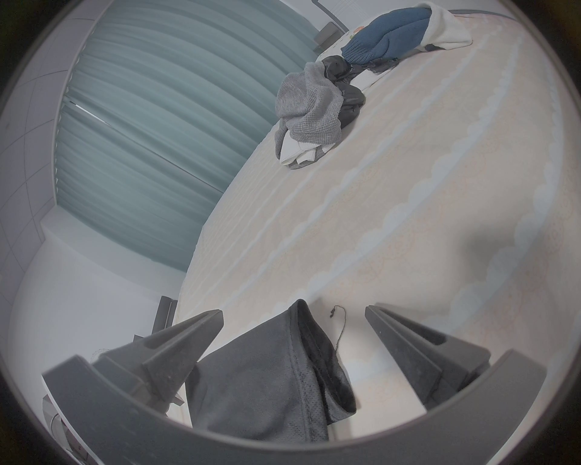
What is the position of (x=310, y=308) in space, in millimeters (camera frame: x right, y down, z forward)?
(18, 66, 129)

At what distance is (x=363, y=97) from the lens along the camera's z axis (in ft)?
0.679

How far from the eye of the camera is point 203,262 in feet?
1.979

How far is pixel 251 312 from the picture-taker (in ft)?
0.641

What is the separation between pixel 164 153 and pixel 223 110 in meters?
0.672

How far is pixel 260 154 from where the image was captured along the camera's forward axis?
72.6cm

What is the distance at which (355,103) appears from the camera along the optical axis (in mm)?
204

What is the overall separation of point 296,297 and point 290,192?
0.567 ft

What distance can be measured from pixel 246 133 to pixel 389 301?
1459mm

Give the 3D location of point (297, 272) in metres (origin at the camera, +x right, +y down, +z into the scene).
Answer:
(0.008, 0.042, 0.165)

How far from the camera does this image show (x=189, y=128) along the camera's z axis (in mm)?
1029

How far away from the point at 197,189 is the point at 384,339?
5.668ft

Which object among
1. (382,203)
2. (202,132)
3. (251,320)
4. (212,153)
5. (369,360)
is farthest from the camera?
(212,153)

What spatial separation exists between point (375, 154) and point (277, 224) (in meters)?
0.166

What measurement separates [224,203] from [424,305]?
3.148ft

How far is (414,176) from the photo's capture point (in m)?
0.105

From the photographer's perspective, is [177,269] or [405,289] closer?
[405,289]

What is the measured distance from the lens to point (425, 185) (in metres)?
0.095

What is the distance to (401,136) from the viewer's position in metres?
0.128

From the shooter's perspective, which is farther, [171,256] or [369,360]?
[171,256]

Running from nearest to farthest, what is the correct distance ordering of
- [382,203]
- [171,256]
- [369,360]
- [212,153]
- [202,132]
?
1. [369,360]
2. [382,203]
3. [202,132]
4. [212,153]
5. [171,256]

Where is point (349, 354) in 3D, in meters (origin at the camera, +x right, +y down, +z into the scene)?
(0.041, 0.083, 0.088)

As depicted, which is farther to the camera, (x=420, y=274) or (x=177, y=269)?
(x=177, y=269)
